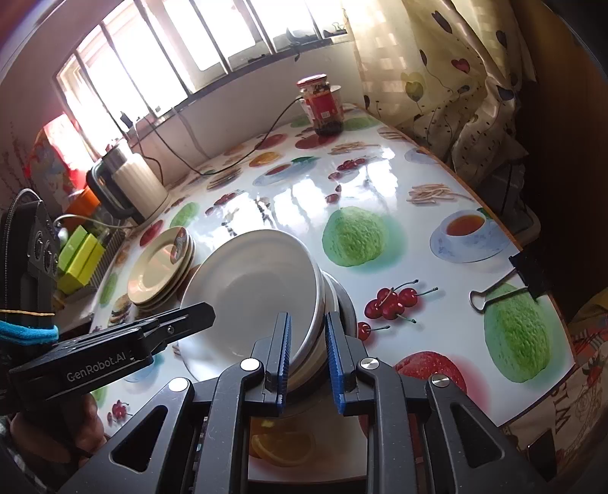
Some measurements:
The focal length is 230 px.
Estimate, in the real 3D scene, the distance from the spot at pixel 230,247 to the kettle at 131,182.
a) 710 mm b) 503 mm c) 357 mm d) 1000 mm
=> b) 503 mm
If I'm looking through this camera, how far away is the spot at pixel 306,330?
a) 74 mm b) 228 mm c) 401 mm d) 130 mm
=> d) 130 mm
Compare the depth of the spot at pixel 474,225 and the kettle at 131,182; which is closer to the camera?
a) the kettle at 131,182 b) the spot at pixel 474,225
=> b) the spot at pixel 474,225
